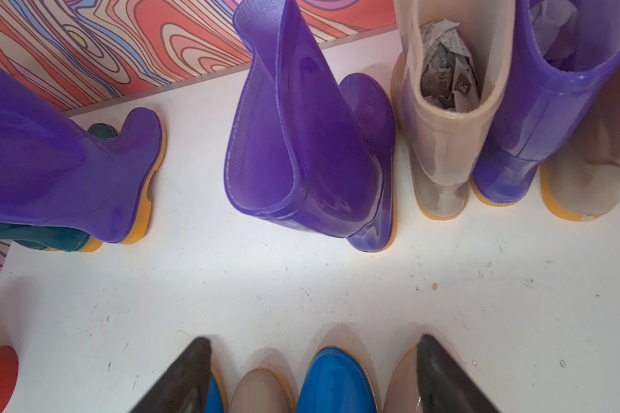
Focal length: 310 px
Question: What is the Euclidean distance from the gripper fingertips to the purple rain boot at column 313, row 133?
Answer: Approximately 123 mm.

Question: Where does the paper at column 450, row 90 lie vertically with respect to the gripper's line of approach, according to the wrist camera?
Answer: 33 mm up.

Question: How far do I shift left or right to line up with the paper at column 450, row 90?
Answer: 105 mm right.

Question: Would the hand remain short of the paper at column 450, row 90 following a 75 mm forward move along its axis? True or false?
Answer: True.

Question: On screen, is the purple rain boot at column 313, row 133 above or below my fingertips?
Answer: Above.

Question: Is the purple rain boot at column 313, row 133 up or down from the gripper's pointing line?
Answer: Up.

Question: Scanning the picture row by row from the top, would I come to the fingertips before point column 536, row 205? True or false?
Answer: False.

